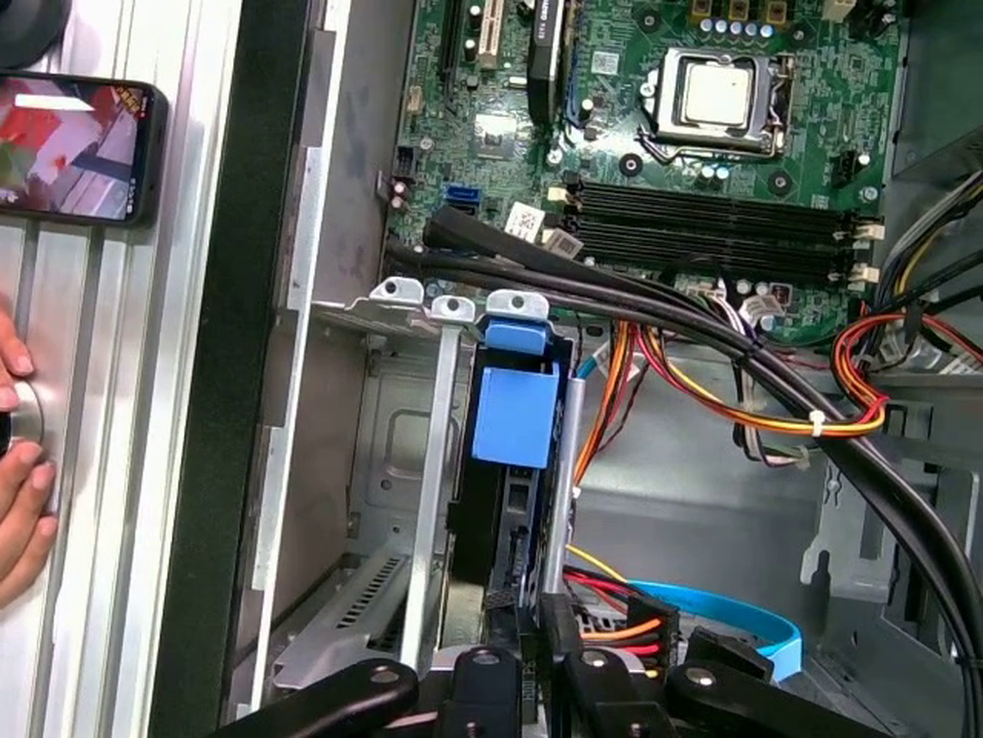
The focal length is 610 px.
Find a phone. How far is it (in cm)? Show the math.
Location: (76, 132)
Edge pixels: (73, 222), (85, 78)
Apparent size = sqrt((85 - 73)^2 + (222 - 78)^2) = 144 px
Real size ≈ 7.9 cm
Distance from the camera = focal length * real size / apparent size = 610 * 7.9 / 144 = 33.5 cm
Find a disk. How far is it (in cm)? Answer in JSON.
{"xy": [515, 415], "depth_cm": 16.9}
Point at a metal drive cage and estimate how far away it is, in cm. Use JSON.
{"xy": [403, 446], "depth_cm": 32.7}
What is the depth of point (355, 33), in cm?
24.2
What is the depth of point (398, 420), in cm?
32.8
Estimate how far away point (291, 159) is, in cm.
15.9
